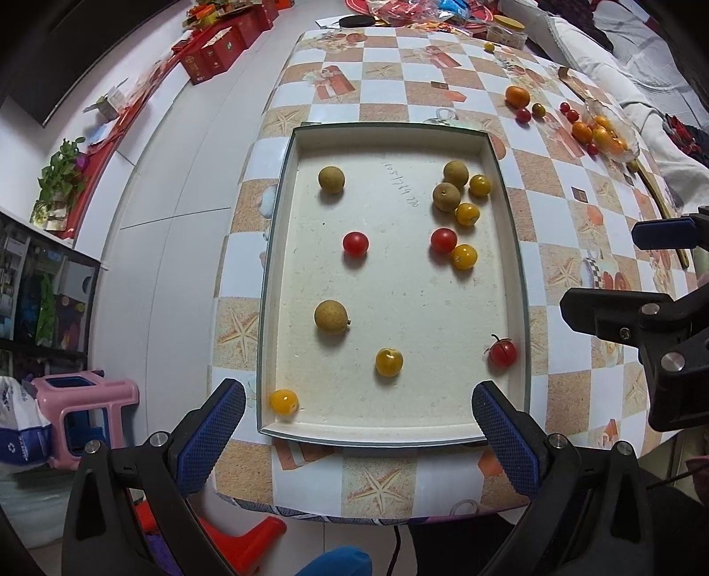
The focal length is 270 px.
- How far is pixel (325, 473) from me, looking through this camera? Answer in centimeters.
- 19.9 cm.
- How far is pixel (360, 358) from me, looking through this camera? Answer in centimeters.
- 21.9 cm.
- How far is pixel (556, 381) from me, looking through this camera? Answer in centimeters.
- 20.3 cm.
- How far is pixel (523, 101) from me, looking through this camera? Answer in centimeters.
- 25.7 cm.
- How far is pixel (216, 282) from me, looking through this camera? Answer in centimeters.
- 24.8 cm.
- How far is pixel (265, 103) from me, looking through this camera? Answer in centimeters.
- 104.6 cm.
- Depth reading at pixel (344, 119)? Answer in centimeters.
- 28.3 cm.
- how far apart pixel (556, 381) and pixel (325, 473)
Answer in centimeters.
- 22.9 cm.
